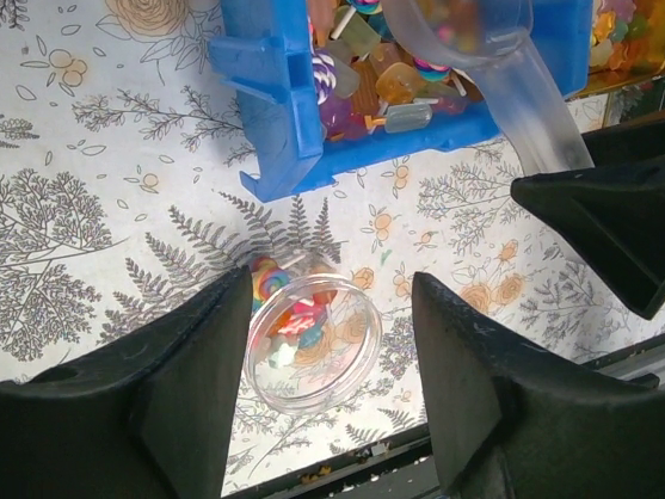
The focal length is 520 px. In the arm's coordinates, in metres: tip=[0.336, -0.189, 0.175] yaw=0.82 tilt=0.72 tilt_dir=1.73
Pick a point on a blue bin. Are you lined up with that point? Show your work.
Blue bin: at (262, 63)
Where the gripper would land if lowered straight down: (194, 168)
Error right in the image ≈ 0.008 m
Error up in the image ≈ 0.058 m
Image right, in the arm's axes = (cos(yaw), sin(yaw)) = (cos(0.82), sin(0.82)) = (0.682, 0.731)
Image up, in the arm's axes = (-sin(yaw), cos(yaw)) = (-0.731, 0.682)
Move = error right * image right + error up * image up = 0.008 * (0.682, 0.731) + 0.058 * (-0.731, 0.682) = (-0.037, 0.045) m
New position = tip + move = (0.336, -0.189) + (-0.037, 0.045) = (0.299, -0.144) m
Distance to move = sqrt((-0.037)^2 + 0.045^2) = 0.058 m
Lined up (within 0.02 m)? 0.058 >= 0.02, so no
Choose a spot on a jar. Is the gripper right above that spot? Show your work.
Jar: at (314, 325)
Where the gripper would land if lowered straight down: (194, 168)
Error right in the image ≈ 0.066 m
Error up in the image ≈ -0.110 m
Image right, in the arm's axes = (cos(yaw), sin(yaw)) = (cos(0.82), sin(0.82)) = (0.682, 0.731)
Image up, in the arm's axes = (-sin(yaw), cos(yaw)) = (-0.731, 0.682)
Move = error right * image right + error up * image up = 0.066 * (0.682, 0.731) + (-0.110) * (-0.731, 0.682) = (0.125, -0.027) m
New position = tip + move = (0.336, -0.189) + (0.125, -0.027) = (0.461, -0.216) m
Distance to move = sqrt(0.125^2 + (-0.027)^2) = 0.128 m
Lined up (within 0.02 m)? 0.128 >= 0.02, so no
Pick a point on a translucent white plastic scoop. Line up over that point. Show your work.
Translucent white plastic scoop: at (459, 10)
Where the gripper would land if lowered straight down: (194, 168)
Error right in the image ≈ 0.124 m
Error up in the image ≈ 0.081 m
Image right, in the arm's axes = (cos(yaw), sin(yaw)) = (cos(0.82), sin(0.82)) = (0.682, 0.731)
Image up, in the arm's axes = (-sin(yaw), cos(yaw)) = (-0.731, 0.682)
Move = error right * image right + error up * image up = 0.124 * (0.682, 0.731) + 0.081 * (-0.731, 0.682) = (0.025, 0.146) m
New position = tip + move = (0.336, -0.189) + (0.025, 0.146) = (0.361, -0.043) m
Distance to move = sqrt(0.025^2 + 0.146^2) = 0.148 m
Lined up before the move (within 0.02 m)? 0.148 >= 0.02, so no
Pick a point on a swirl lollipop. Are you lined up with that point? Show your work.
Swirl lollipop: at (364, 0)
Where the gripper would land if lowered straight down: (194, 168)
Error right in the image ≈ 0.081 m
Error up in the image ≈ 0.086 m
Image right, in the arm's axes = (cos(yaw), sin(yaw)) = (cos(0.82), sin(0.82)) = (0.682, 0.731)
Image up, in the arm's axes = (-sin(yaw), cos(yaw)) = (-0.731, 0.682)
Move = error right * image right + error up * image up = 0.081 * (0.682, 0.731) + 0.086 * (-0.731, 0.682) = (-0.008, 0.118) m
New position = tip + move = (0.336, -0.189) + (-0.008, 0.118) = (0.328, -0.071) m
Distance to move = sqrt((-0.008)^2 + 0.118^2) = 0.118 m
Lined up (within 0.02 m)? 0.118 >= 0.02, so no
